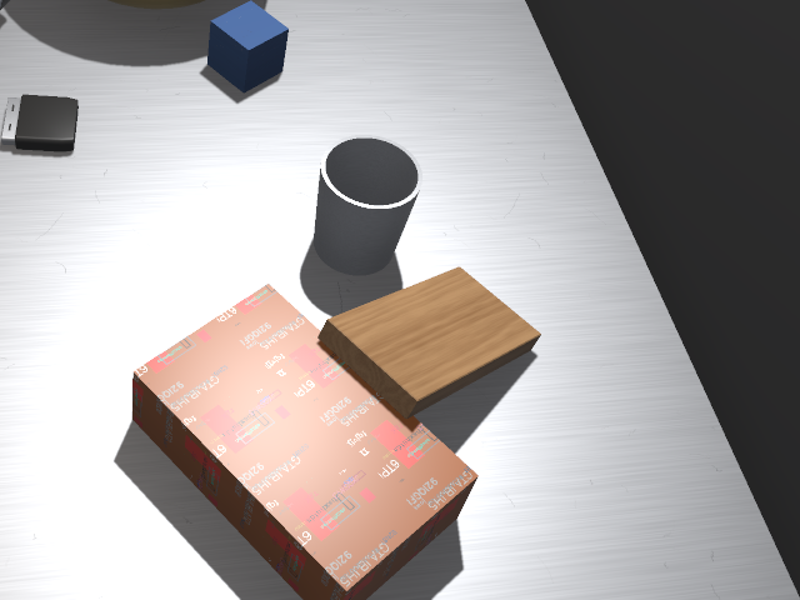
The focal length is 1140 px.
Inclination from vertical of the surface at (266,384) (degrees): 90°
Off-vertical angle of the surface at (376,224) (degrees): 4°
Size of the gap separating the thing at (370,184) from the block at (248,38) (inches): 4.1 inches
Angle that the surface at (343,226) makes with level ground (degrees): 86°
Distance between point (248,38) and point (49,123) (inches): 4.9 inches
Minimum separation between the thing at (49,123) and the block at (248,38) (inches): 3.4 inches
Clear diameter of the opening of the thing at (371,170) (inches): 1.9 inches
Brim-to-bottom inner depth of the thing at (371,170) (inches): 2.1 inches
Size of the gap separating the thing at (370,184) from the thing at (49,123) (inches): 5.6 inches
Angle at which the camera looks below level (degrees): 50°
